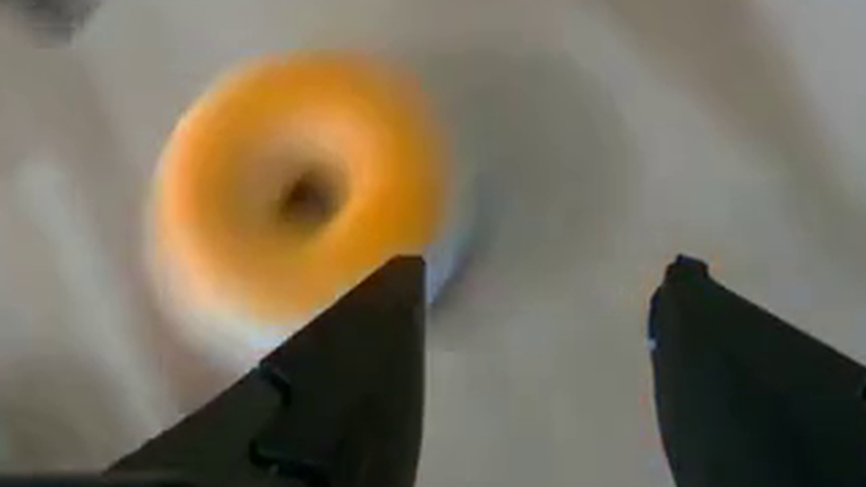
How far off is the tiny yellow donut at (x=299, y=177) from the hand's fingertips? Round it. 0.05 metres
